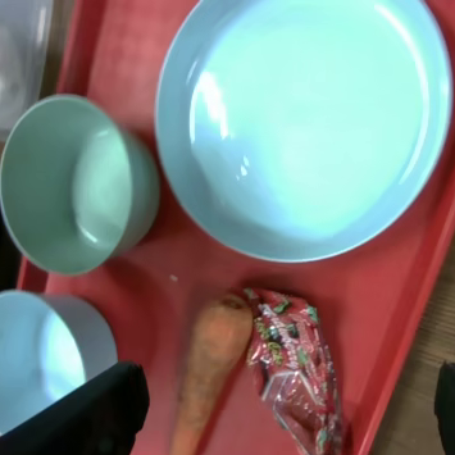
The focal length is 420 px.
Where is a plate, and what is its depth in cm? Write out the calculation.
Location: (306, 117)
Edge pixels: (155, 131), (447, 131)
Size in the image = 447 - 155 = 292 px
Physical size ~ 18.5 cm
Depth = focal length * physical size / size in the image = 420 * 18.5 / 292 = 26.6 cm
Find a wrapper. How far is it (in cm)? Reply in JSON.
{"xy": [292, 372], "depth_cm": 26.6}
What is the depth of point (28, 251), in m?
0.293
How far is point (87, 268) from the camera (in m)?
0.276
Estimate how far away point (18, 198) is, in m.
0.302
